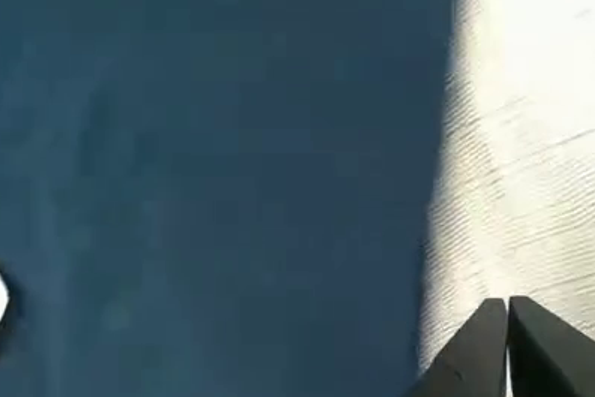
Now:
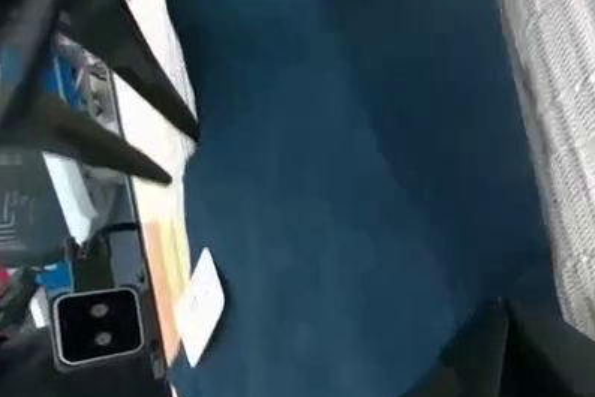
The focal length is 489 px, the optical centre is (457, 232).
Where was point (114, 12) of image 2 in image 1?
out of view
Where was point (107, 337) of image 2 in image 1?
out of view
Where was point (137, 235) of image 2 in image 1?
out of view
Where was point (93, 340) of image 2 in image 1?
out of view
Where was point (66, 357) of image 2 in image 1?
out of view
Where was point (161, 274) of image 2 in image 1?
out of view
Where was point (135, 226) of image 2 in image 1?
out of view
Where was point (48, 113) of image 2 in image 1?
out of view
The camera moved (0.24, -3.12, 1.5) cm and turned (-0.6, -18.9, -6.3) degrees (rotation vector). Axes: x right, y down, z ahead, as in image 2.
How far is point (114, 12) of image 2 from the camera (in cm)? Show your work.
Same point in image 1: out of view, so can't triangulate
Depth ≈ 20.0 cm
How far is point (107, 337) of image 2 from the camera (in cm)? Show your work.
Same point in image 1: out of view, so can't triangulate
Depth ≈ 29.9 cm
